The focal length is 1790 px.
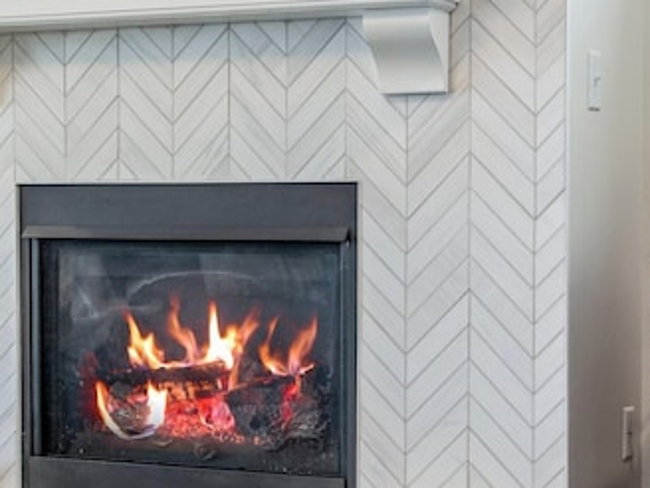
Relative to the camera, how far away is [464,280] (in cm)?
362

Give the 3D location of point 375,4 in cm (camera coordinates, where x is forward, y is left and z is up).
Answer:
(349, -10, 46)

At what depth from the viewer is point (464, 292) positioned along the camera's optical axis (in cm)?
362

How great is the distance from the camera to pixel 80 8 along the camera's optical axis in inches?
146

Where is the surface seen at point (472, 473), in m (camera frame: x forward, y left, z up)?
(3.62, -0.30, -0.46)

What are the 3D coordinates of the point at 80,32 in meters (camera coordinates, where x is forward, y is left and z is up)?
(3.93, 0.54, 0.46)

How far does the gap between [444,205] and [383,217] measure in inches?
5.3

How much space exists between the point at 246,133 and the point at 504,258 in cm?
62

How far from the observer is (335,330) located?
375cm

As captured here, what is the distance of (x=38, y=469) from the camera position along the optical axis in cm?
399

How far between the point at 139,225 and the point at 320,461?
0.65m

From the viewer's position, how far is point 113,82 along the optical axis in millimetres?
3898

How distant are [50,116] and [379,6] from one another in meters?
0.87

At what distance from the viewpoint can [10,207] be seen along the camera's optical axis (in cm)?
400

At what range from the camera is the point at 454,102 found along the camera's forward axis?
362 centimetres

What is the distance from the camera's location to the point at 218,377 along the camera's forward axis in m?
3.85

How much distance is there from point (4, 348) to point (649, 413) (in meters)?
1.45

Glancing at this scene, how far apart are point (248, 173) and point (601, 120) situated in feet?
2.43
